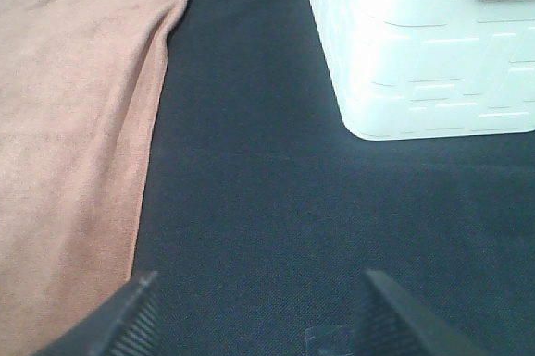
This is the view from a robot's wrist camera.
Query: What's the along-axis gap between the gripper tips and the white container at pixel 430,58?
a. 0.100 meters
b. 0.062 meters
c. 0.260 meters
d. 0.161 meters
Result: c. 0.260 meters
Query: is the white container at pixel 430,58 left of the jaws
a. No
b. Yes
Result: a. No
